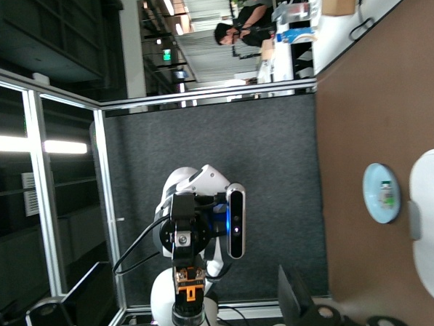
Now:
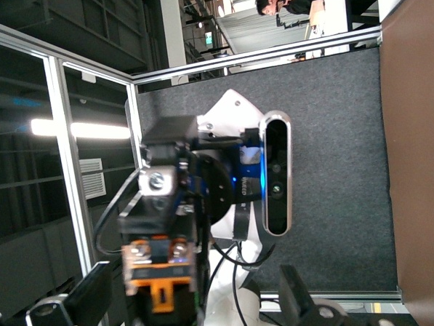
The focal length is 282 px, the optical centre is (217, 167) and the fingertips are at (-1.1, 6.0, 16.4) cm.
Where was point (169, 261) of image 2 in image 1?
[195, 278]
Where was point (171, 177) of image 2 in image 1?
[189, 237]
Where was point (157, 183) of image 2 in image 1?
[182, 240]
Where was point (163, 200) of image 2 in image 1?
[188, 249]
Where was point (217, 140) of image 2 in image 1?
[202, 203]
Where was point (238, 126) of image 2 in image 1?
[212, 189]
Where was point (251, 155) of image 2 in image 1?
[220, 206]
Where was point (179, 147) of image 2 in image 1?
[191, 221]
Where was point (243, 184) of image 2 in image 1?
[215, 224]
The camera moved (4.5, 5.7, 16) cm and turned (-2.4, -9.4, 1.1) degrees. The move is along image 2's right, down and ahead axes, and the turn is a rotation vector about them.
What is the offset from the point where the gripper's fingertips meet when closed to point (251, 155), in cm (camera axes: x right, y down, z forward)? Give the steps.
Same point in image 1: (220, 206)
Lens distortion: small
Without the rotation = (220, 206) rotated by (2.4, 9.4, -1.1) degrees = (267, 194)
Parallax in y = 194 - 155 = 39 px
Pixels from centre = 194 - 167 = 27 px
Depth = (focal length · move down - pixels from centre · move ahead) / parallax = (282 · 5.7 - 27 · 16) / 39 = (1607.4 - 432) / 39 = 1175.4 / 39 = 30.1 cm
Right of the camera = (x - centre x) · depth / focal length = (251 - 217) · 30.1 / 282 = 3.6 cm
Down from the camera = (y - centre y) · depth / focal length = (155 - 167) · 30.1 / 282 = -1.3 cm
Offset = (right, down, depth) - fingertips = (3.6, -1.3, 30.1) - (-1.1, 6.0, 16.4) = (4.7, -7.3, 13.7) cm
Between the fingers? no
